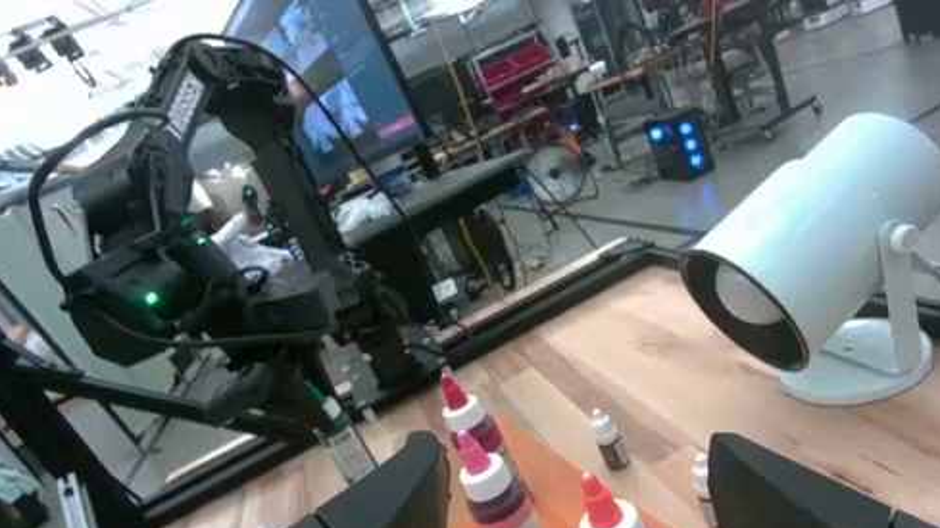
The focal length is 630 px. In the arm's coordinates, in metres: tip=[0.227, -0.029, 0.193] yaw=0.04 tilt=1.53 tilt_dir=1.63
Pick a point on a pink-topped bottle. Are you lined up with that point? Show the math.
Pink-topped bottle: at (466, 415)
Spot straight below the gripper: below the image
Gap right in the image ≈ -0.101 m
Gap up in the image ≈ 0.294 m
Image right, in the arm's axes = (cos(yaw), sin(yaw)) = (cos(0.04), sin(0.04)) = (0.999, 0.040)
Image up, in the arm's axes = (-sin(yaw), cos(yaw)) = (-0.040, 0.999)
Move = gap right × image right + gap up × image up = -0.101 × (0.999, 0.040) + 0.294 × (-0.040, 0.999) = (-0.113, 0.290) m
Target = tip + move = (0.227, -0.029) + (-0.113, 0.290) = (0.114, 0.261) m
Length of the move = √((-0.113)² + 0.290²) = 0.311 m
Lined up (within 0.02 m)? 0.311 ≥ 0.02, so no
